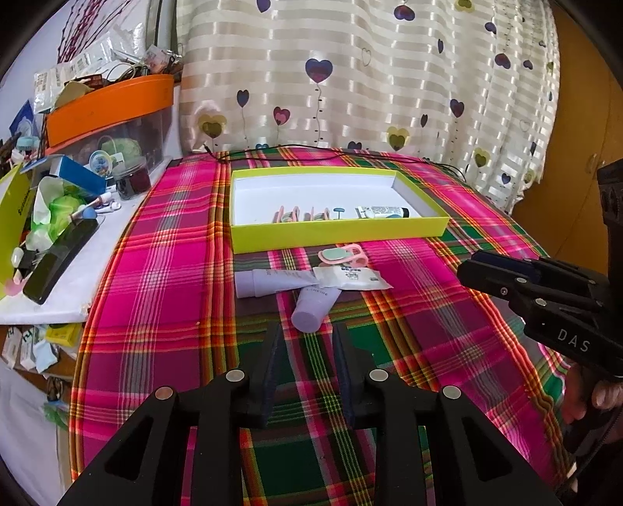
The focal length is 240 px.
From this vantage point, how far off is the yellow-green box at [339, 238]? roughly 26.3 cm
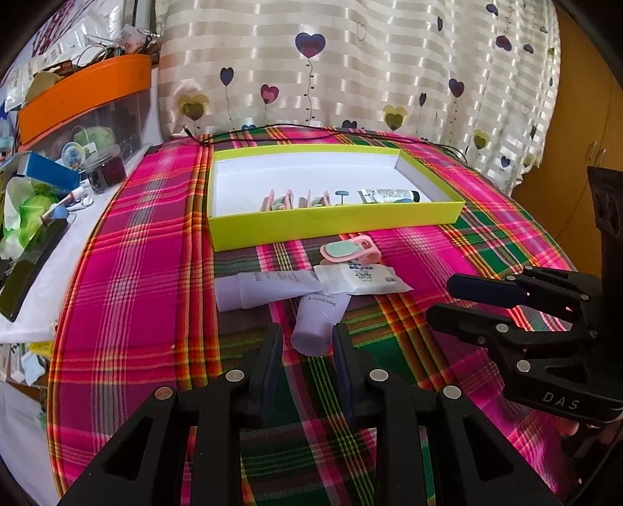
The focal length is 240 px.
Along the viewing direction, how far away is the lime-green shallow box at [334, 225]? roughly 21.0 cm
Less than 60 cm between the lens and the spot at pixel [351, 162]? yep
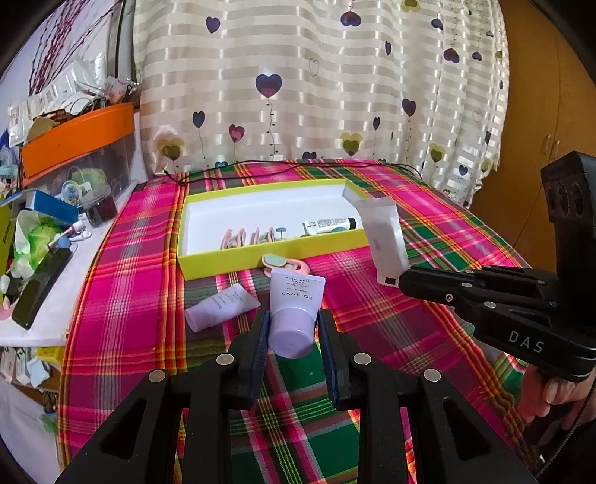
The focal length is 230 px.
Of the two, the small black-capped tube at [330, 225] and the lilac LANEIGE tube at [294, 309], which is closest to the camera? the lilac LANEIGE tube
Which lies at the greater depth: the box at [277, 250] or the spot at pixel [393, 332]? the box at [277, 250]
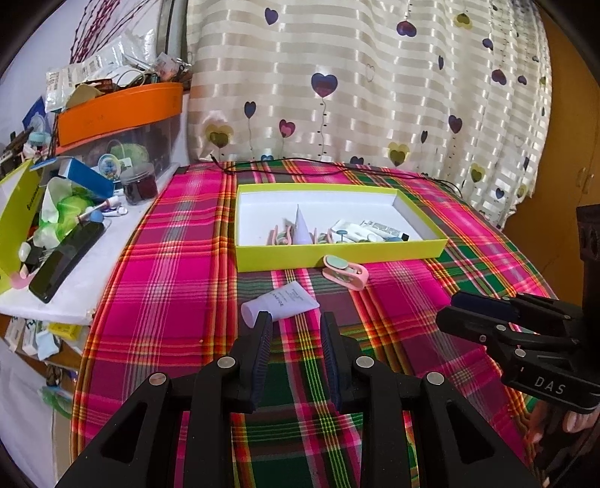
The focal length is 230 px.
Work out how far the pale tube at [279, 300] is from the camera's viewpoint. roughly 19.7 cm
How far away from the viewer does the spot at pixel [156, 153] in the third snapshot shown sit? roughly 43.5 cm
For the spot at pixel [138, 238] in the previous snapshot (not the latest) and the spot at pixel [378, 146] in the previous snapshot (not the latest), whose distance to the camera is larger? the spot at pixel [378, 146] in the previous snapshot (not the latest)
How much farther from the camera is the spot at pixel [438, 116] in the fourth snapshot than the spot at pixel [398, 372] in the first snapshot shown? 38.0 cm
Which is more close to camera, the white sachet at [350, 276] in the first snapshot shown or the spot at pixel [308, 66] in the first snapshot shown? the white sachet at [350, 276] in the first snapshot shown
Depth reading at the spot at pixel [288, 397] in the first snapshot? roughly 14.7 cm
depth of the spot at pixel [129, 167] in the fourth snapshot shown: roughly 34.8 cm
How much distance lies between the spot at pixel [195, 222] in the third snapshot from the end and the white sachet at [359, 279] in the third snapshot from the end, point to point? roughly 16.4 cm
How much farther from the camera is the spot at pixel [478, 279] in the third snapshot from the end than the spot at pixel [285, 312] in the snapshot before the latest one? 2.2 cm
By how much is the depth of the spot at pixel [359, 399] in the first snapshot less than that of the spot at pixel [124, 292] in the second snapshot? 8.1 cm
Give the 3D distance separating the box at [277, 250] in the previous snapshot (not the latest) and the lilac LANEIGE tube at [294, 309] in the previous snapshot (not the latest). roughly 14.4 cm
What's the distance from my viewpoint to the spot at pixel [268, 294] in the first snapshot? roughly 21.0 cm
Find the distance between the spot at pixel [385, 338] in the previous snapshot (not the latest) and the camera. roughly 19.5 cm
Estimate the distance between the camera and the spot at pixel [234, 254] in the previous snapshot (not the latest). roughly 23.6 cm
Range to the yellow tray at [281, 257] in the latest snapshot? roughly 23.9 cm
